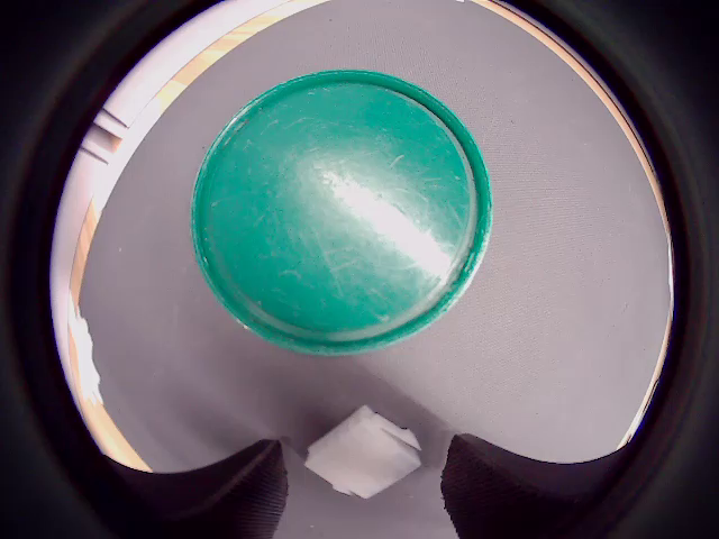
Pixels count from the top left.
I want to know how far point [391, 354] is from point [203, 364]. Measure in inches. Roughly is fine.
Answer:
They're about 2in apart.
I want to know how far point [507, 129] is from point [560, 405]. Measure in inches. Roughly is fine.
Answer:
They're about 4in apart.
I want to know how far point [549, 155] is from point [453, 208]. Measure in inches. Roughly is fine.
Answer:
They're about 2in apart.
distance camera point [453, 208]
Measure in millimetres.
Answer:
About 83mm.
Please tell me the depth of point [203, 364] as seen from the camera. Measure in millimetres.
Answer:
Estimated at 83mm.
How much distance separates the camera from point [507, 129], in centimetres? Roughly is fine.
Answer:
Approximately 9cm.
